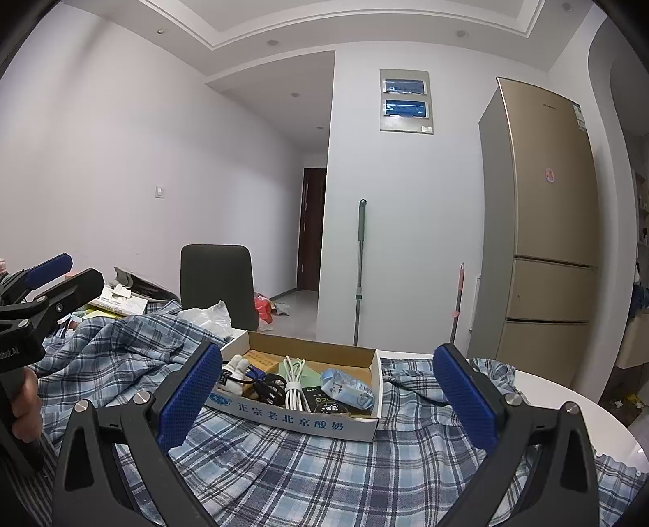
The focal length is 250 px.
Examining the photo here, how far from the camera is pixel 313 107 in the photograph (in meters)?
2.492

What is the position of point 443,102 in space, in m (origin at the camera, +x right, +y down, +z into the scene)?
(0.741, -1.020, 1.219)

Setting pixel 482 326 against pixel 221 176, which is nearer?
pixel 482 326

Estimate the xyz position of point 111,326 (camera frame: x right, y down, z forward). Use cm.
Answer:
(-35.9, 10.2, 30.2)

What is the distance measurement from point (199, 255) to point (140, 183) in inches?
39.73

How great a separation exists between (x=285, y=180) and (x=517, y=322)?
3.539m

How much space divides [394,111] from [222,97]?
1814 millimetres

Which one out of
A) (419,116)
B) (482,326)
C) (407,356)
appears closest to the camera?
(407,356)

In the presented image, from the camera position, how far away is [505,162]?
0.834m

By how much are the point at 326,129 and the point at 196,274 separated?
9.589 ft

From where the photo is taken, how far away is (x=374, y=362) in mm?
387

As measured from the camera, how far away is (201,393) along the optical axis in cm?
8.2

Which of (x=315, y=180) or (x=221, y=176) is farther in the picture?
(x=315, y=180)

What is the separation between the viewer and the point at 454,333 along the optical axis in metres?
1.010

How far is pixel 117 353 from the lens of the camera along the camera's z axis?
0.307 m

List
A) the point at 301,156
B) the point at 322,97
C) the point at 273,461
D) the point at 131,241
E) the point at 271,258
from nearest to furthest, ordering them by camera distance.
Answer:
the point at 273,461 < the point at 131,241 < the point at 322,97 < the point at 271,258 < the point at 301,156

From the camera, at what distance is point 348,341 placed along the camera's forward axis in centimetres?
148.6

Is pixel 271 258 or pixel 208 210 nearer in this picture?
pixel 208 210

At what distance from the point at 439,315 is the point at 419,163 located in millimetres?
886

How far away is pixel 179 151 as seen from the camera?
5.615 ft

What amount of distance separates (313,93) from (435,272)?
2112mm

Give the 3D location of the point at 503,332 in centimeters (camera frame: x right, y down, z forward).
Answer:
(72.7, 27.6, 81.0)

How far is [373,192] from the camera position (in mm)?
1405
